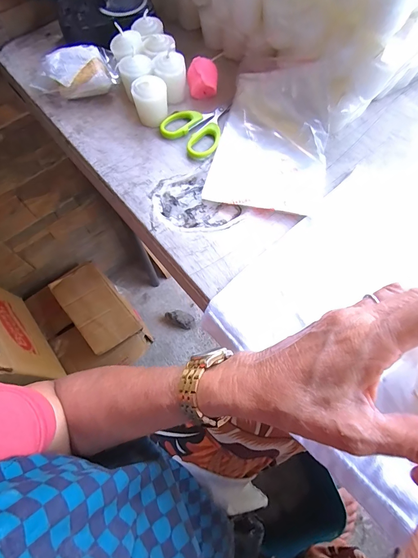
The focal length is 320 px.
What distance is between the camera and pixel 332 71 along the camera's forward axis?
322mm

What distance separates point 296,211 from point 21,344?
627 mm

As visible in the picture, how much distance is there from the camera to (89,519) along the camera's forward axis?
0.189 metres

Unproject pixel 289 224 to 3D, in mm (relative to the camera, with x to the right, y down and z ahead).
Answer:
(80, -54, 319)

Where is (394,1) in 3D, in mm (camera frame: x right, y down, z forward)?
(150, -224, 259)

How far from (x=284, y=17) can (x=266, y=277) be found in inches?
10.43

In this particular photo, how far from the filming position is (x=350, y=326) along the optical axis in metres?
0.175

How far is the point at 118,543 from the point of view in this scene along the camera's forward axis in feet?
0.635

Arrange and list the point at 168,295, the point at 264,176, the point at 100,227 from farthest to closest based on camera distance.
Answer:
1. the point at 168,295
2. the point at 100,227
3. the point at 264,176

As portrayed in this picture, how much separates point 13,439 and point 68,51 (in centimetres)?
41.3

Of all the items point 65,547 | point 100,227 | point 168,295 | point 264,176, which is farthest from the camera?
point 168,295

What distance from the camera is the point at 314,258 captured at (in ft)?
1.017

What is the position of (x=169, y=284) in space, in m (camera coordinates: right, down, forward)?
(-0.137, 0.020, 1.101)

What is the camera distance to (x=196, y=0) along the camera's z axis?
1.255 ft

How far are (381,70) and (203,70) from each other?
18.4 centimetres

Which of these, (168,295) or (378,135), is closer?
(378,135)

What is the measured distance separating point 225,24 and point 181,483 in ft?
1.736

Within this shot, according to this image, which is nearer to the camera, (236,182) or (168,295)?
(236,182)

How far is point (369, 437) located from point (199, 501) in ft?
0.874

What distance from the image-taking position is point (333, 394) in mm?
168

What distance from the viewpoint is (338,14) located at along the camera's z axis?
28.9cm

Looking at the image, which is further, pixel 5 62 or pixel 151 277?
pixel 151 277

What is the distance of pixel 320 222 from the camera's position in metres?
0.320
